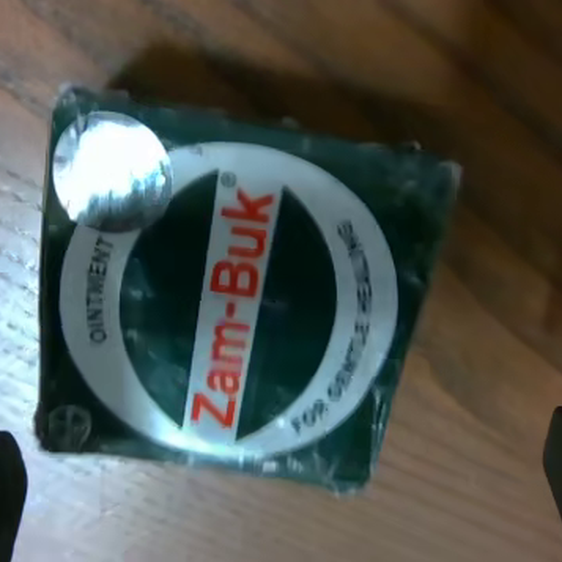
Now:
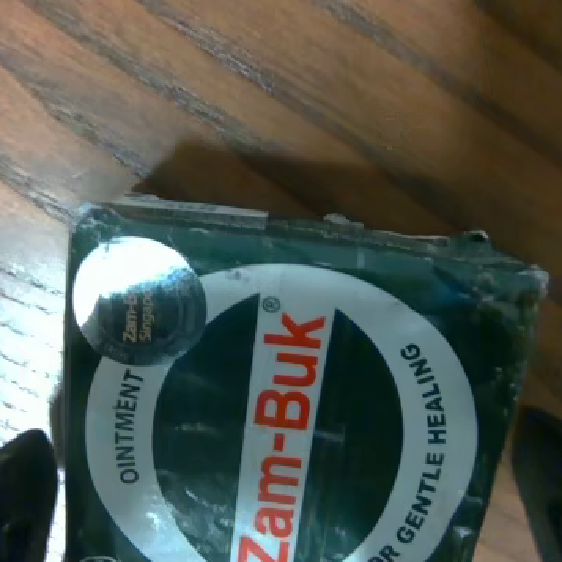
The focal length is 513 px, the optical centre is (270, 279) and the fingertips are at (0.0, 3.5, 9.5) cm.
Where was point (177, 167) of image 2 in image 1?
[146, 68]
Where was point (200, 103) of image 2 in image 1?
[171, 8]
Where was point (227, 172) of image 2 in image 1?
[193, 77]
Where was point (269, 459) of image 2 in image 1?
[221, 323]
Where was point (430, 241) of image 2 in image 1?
[370, 146]
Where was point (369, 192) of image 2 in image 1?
[321, 103]
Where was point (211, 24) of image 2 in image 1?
out of view
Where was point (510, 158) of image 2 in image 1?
[448, 82]
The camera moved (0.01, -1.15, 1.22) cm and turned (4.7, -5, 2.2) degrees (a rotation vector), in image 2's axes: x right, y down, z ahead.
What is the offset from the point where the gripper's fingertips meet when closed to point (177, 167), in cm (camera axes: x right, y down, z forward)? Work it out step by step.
Match in image 1: (146, 68)
Lens distortion: small
Corrected for the turn = (146, 68) rotated by (-4.7, 5, -2.2) degrees = (189, 123)
Disparity in y = 123 - 167 = -44 px
Pixels from centre = 123 - 279 = -156 px
Depth = (focal length * move down - pixels from centre * move ahead) / disparity = (513 * (-1.15) - (-156) * 1.22) / (-44) = (-589.95 - (-190.32)) / (-44) = -399.63 / (-44) = 9.1 cm
Right of the camera = (x - centre x) * depth / focal length = (177 - 270) * 9.1 / 513 = -1.6 cm
Down from the camera = (y - centre y) * depth / focal length = (167 - 279) * 9.1 / 513 = -2.0 cm
From the fingertips = (right, down, depth) - fingertips = (-1.6, -2.0, 9.1) - (0.0, 3.5, 9.5) = (-1.6, -5.5, -0.4) cm
Between the fingers? no
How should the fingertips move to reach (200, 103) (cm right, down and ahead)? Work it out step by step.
Match in image 1: (171, 8)
Lens distortion: small
Corrected for the turn = (171, 8) rotated by (-4.7, 5, -2.2) degrees = (211, 66)
Disparity in y = 66 - 103 = -37 px
Pixels from centre = 66 - 279 = -213 px
Depth = (focal length * move down - pixels from centre * move ahead) / disparity = (513 * (-1.15) - (-213) * 1.22) / (-37) = (-589.95 - (-259.86)) / (-37) = -330.09 / (-37) = 8.9 cm
Right of the camera = (x - centre x) * depth / focal length = (200 - 270) * 8.9 / 513 = -1.2 cm
Down from the camera = (y - centre y) * depth / focal length = (103 - 279) * 8.9 / 513 = -3.1 cm
From the fingertips = (right, down, depth) - fingertips = (-1.2, -3.1, 8.9) - (0.0, 3.5, 9.5) = (-1.2, -6.6, -0.6) cm
Between the fingers? no
